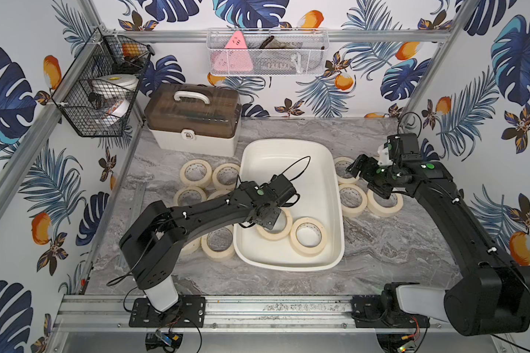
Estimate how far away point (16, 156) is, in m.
0.607
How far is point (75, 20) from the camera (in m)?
0.840
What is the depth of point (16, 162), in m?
0.599
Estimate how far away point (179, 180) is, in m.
1.019
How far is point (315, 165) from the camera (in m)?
1.064
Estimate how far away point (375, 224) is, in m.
0.927
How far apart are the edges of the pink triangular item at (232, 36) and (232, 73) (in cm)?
11.7
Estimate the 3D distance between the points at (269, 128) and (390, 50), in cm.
55.0
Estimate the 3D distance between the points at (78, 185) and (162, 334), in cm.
49.9
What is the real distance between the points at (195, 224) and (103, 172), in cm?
68.3
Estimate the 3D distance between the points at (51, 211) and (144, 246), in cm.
44.3
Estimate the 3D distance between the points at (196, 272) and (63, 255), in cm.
38.1
